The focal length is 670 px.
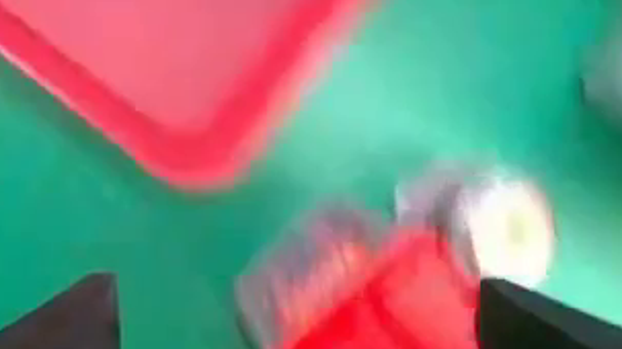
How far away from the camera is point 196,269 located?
0.906 feet

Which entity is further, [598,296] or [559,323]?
[598,296]

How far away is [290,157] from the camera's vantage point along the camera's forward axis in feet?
0.875

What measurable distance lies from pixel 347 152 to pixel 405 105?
0.098 ft

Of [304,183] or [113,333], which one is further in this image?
[304,183]

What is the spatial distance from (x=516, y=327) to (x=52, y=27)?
7.52 inches

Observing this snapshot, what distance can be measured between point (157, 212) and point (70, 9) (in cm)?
8.6

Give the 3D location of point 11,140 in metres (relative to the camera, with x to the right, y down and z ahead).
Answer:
(-0.113, -0.013, 0.242)

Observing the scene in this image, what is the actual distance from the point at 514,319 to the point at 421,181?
183mm

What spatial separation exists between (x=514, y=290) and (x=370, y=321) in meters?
0.097

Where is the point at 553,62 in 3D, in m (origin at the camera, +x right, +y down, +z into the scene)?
(0.099, -0.046, 0.287)

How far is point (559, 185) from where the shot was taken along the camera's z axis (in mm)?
300

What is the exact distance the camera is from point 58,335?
79mm

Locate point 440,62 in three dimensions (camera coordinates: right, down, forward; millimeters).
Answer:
(51, -44, 274)

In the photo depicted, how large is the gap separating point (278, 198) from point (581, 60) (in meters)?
0.138

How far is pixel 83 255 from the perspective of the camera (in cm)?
26.2

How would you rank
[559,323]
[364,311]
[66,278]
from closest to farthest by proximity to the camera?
[559,323], [364,311], [66,278]

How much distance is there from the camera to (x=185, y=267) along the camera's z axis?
0.902 feet

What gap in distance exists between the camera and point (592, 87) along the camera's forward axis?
0.955ft

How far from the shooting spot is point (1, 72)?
236mm

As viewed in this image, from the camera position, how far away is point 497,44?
27.9 centimetres

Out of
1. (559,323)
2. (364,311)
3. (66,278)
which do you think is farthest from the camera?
(66,278)

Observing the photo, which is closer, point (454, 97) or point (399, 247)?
point (399, 247)
